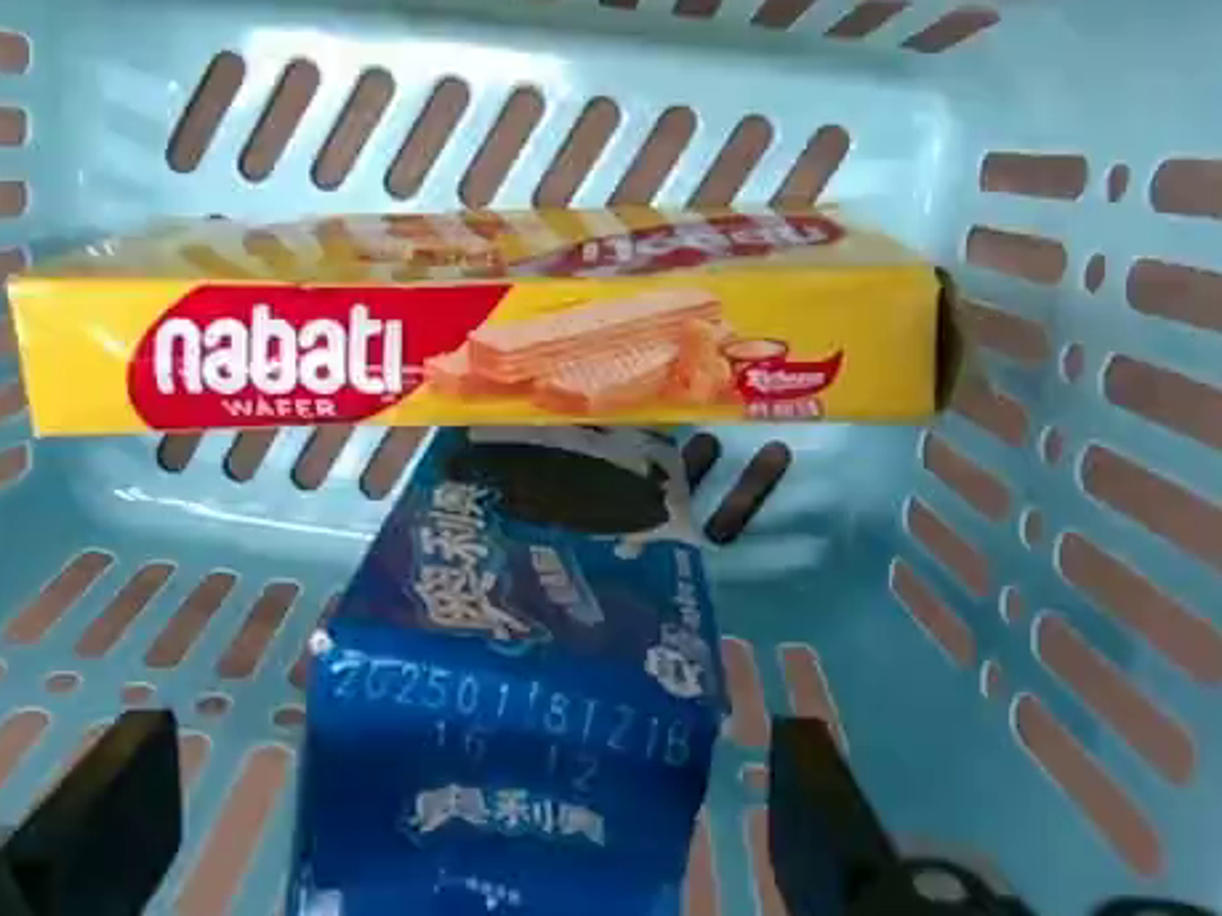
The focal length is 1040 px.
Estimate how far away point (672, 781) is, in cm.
14.6
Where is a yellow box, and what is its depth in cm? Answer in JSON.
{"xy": [477, 352], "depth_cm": 21.3}
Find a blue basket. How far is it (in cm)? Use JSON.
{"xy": [1116, 408], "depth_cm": 20.4}
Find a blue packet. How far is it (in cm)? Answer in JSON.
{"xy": [509, 773], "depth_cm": 14.8}
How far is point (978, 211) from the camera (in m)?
0.271
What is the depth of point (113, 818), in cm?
11.9
